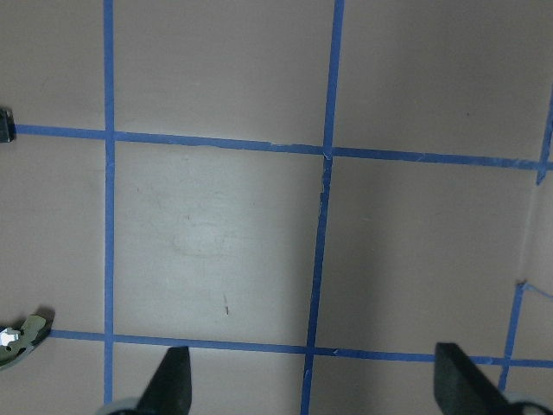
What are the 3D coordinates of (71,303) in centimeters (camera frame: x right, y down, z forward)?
(-24.7, 11.4, 47.1)

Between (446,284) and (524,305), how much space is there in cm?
10.0

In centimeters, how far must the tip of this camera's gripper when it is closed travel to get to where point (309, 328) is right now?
33.2

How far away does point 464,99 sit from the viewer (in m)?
0.434

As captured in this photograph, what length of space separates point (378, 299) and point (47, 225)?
0.391m

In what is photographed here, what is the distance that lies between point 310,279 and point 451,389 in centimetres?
34.0

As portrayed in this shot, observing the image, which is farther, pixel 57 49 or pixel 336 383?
pixel 336 383

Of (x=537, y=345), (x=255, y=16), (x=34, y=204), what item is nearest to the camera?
(x=255, y=16)

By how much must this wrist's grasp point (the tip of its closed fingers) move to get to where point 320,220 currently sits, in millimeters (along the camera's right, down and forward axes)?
(34, -43, 296)

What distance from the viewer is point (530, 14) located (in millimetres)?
418

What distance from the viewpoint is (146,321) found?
0.476 m

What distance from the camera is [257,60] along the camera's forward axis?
0.425 meters

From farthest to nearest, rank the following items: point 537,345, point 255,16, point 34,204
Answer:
point 537,345 → point 34,204 → point 255,16

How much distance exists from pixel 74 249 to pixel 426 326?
42.4cm

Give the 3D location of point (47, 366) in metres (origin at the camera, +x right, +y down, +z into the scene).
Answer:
(-0.284, 0.194, 0.485)

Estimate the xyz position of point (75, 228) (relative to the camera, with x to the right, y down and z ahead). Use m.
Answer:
(-0.233, 0.025, 0.455)

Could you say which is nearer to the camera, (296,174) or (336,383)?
(296,174)

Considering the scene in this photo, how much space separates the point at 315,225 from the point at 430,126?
167 millimetres

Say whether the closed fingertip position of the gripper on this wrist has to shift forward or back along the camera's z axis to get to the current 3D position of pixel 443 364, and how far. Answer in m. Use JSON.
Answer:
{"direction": "back", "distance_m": 0.024}

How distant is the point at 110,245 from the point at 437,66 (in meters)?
0.414

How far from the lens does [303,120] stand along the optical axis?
1.431ft

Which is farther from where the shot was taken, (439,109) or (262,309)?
(262,309)

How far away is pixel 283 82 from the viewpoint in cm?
42.9

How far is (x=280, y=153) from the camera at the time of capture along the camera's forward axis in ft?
1.451

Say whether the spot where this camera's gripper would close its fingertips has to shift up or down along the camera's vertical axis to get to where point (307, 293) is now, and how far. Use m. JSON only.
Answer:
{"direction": "down", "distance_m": 0.044}

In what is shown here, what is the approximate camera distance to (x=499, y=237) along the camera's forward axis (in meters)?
0.462

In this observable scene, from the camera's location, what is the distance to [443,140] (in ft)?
1.448
